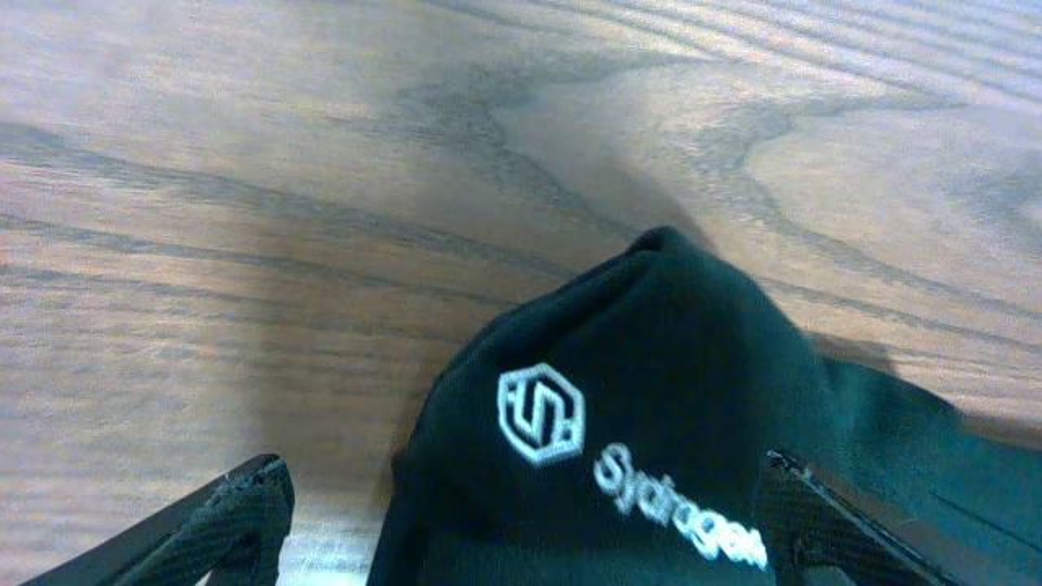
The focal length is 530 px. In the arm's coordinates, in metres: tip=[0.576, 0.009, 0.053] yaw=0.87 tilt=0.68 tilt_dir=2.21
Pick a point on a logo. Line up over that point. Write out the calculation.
Logo: pixel (541, 401)
Going straight down, the gripper lands at: (486, 452)
Gap right in the image ≈ 0.010 m
Gap up in the image ≈ 0.015 m
Image right, in the arm's axes = (cos(yaw), sin(yaw)) = (cos(0.87), sin(0.87)) = (0.645, 0.764)
Image up, in the arm's axes = (-sin(yaw), cos(yaw)) = (-0.764, 0.645)
Move = gap right × image right + gap up × image up = 0.010 × (0.645, 0.764) + 0.015 × (-0.764, 0.645) = (-0.005, 0.017) m
Goal = tip + move = (0.576, 0.009) + (-0.005, 0.017) = (0.571, 0.026) m
Length of the move = √((-0.005)² + 0.017²) = 0.018 m
Already lined up (within 0.02 m)? 0.018 < 0.02, so yes
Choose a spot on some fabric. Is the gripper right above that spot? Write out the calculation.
Fabric: pixel (612, 406)
Going straight down, the gripper lands at: (486, 452)
Gap right in the image ≈ 0.027 m
Gap up in the image ≈ 0.014 m
Image right, in the arm's axes = (cos(yaw), sin(yaw)) = (cos(0.87), sin(0.87)) = (0.645, 0.764)
Image up, in the arm's axes = (-sin(yaw), cos(yaw)) = (-0.764, 0.645)
Move = gap right × image right + gap up × image up = 0.027 × (0.645, 0.764) + 0.014 × (-0.764, 0.645) = (0.007, 0.030) m
Goal = tip + move = (0.576, 0.009) + (0.007, 0.030) = (0.583, 0.039) m
Length of the move = √(0.007² + 0.030²) = 0.031 m
Lined up (within 0.02 m)? 0.031 ≥ 0.02, so no
